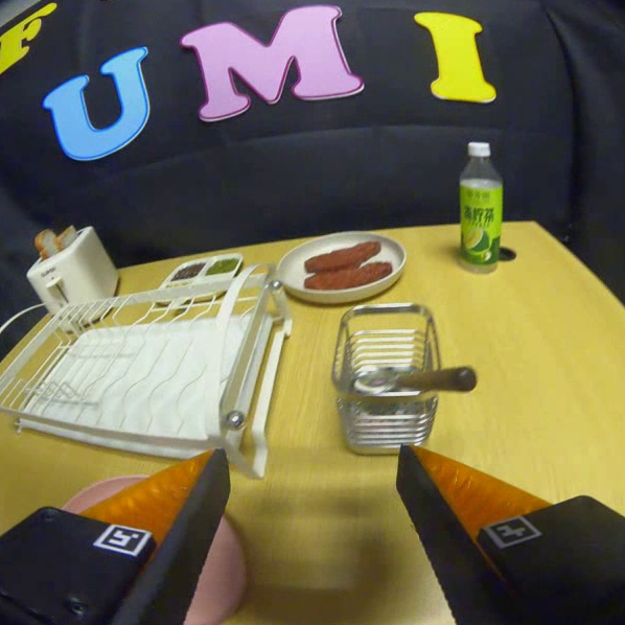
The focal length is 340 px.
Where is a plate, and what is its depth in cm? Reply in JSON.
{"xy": [334, 240], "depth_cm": 58.8}
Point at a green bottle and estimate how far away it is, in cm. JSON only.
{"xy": [479, 181], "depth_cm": 37.1}
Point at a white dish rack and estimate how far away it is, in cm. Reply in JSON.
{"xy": [131, 379], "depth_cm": 38.3}
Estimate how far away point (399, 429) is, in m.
0.238
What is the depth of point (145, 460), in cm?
28.0
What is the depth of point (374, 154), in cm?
63.1
